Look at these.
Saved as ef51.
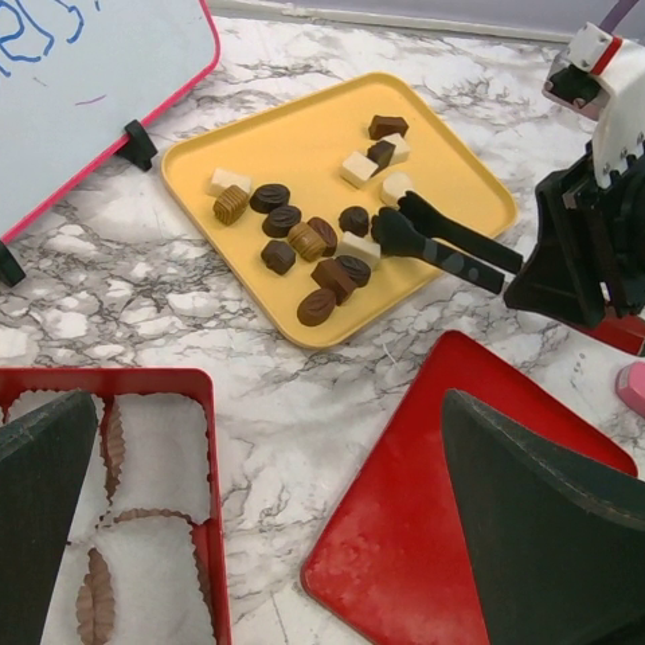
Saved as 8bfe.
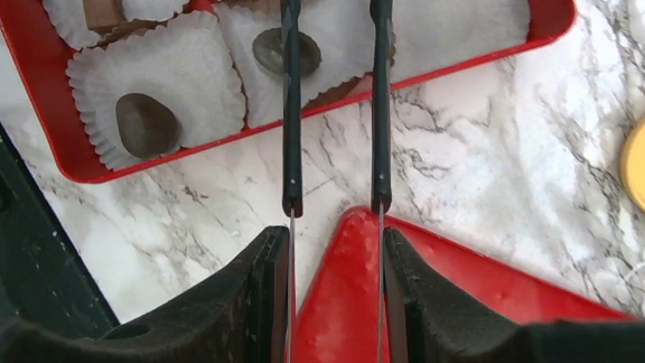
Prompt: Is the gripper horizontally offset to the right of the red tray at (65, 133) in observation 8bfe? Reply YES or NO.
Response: YES.

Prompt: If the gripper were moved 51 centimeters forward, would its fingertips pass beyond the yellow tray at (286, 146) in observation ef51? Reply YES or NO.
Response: YES.

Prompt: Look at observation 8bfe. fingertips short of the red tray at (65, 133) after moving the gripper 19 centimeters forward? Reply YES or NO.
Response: NO.

